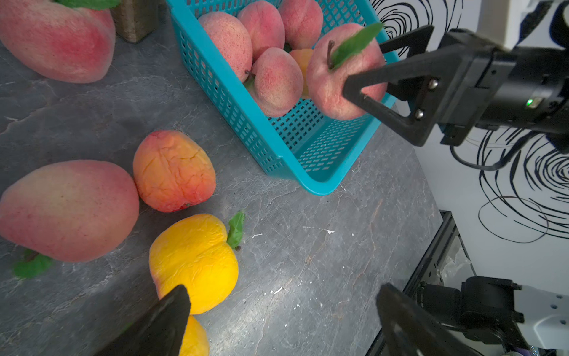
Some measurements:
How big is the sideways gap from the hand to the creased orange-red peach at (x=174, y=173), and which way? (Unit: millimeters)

Estimate: 92 mm left.

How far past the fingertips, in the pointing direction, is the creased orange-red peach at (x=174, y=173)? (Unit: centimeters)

Close to 9.2 cm.

